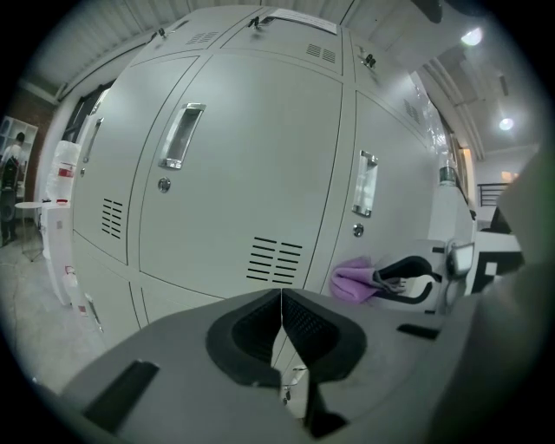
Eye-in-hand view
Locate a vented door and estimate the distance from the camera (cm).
(251,181), 15.7 cm
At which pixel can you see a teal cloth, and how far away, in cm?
I don't see a teal cloth.
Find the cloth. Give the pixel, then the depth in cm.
(357,278), 14.3 cm
